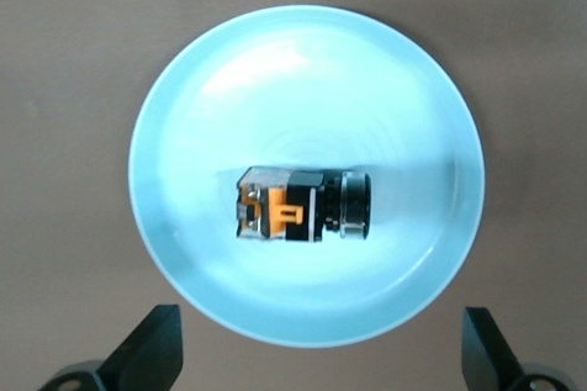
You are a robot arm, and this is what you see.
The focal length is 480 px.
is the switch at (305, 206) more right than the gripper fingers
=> Nope
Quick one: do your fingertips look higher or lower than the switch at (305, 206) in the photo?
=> Lower
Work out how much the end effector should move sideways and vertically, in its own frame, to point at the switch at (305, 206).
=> Left 0.012 m / up 0.030 m
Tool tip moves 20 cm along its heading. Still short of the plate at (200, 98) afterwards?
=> Nope
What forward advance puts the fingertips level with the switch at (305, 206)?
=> 0.070 m
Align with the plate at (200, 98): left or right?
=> Left
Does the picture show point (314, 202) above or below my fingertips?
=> Above
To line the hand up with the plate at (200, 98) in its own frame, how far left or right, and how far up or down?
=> Left 0.069 m / up 0.083 m
